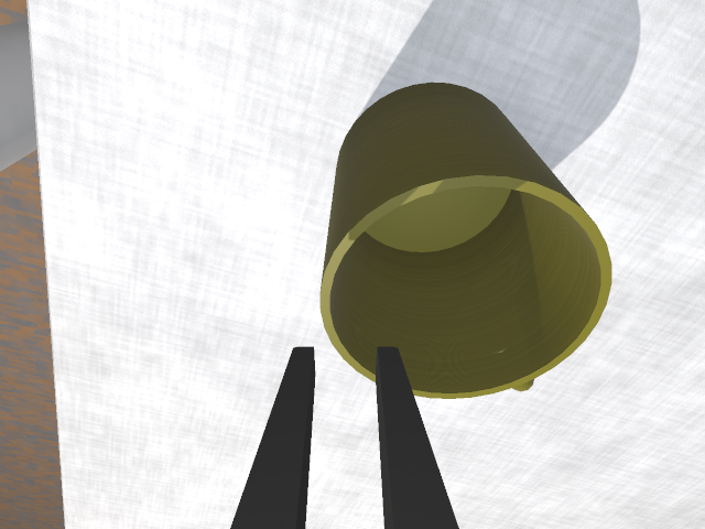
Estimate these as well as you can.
Depth of the mug @ <456, 251> from the viewer in m?

0.23 m

Do you think the surface at <252, 13> or the surface at <683, 152> is closer to the camera?

the surface at <252, 13>

Tell me if the surface at <3, 189> is nearer to the camera than 0.5 m.

no

Give me the depth of the surface at <159, 97>. [m]

0.20 m

Looking at this photo, is the surface at <284, 263> or the surface at <377, 122> farther from where the picture was taken?

the surface at <284, 263>

What's the depth to the surface at <489, 94> in m?

0.19 m

Between the surface at <489, 94> and the mug @ <456, 251>, how far is it in m?

0.08 m

